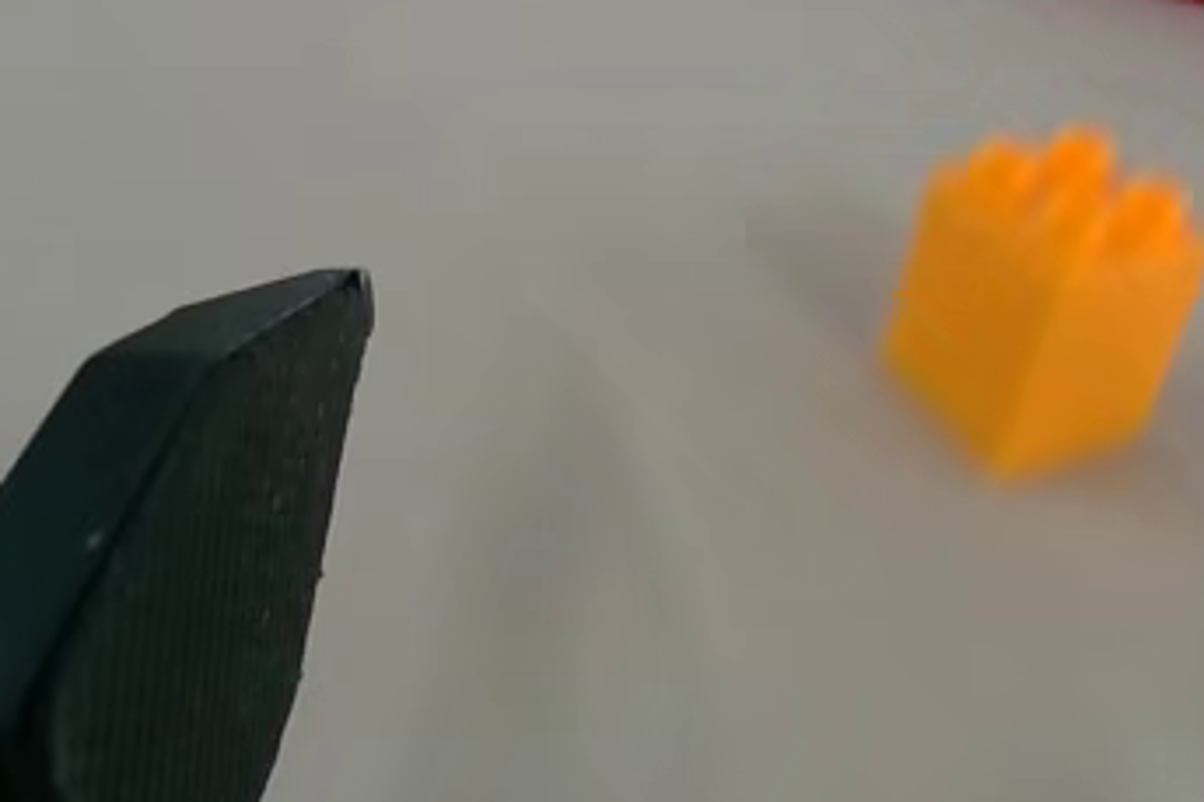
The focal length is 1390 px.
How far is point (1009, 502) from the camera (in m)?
0.20
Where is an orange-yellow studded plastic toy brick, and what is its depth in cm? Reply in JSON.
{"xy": [1051, 278], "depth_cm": 20.5}
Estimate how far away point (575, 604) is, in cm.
17.8
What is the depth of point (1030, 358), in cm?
20.7
